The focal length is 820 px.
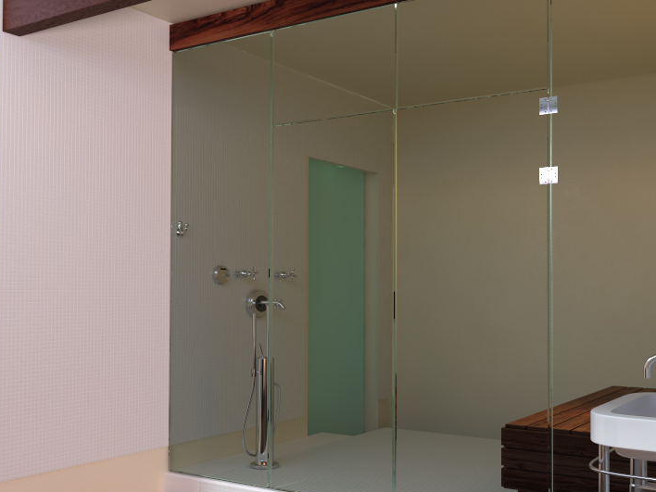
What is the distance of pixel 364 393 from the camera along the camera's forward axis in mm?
3660

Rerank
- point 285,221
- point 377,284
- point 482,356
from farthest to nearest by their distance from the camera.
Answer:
point 285,221 > point 377,284 > point 482,356

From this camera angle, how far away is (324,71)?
3.89 metres

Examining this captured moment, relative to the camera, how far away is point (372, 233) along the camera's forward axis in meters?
3.67

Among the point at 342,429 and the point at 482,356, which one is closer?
the point at 482,356

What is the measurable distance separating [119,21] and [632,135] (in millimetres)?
2526

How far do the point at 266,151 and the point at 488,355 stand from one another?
1491 millimetres

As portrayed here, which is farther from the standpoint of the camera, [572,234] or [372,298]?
[372,298]

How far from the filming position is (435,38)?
141 inches

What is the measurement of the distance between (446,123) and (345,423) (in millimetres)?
1408

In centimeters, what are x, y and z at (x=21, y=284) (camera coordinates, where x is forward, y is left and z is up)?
(358, 134, -17)

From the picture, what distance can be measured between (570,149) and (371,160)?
35.2 inches

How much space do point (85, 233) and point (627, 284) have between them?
95.1 inches

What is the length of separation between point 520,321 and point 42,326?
209 cm

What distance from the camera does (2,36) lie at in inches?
141

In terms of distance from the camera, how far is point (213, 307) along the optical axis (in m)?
4.17

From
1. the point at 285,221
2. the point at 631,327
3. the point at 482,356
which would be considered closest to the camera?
the point at 631,327

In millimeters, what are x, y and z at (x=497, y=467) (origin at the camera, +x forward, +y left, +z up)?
(3314, -687, -900)

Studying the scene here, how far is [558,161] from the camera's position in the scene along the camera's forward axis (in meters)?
3.23

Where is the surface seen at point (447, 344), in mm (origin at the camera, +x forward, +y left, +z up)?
(3447, -501, -414)

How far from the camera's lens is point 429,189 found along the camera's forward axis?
139 inches

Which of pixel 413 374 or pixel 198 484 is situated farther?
pixel 198 484

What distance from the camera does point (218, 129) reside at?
422cm
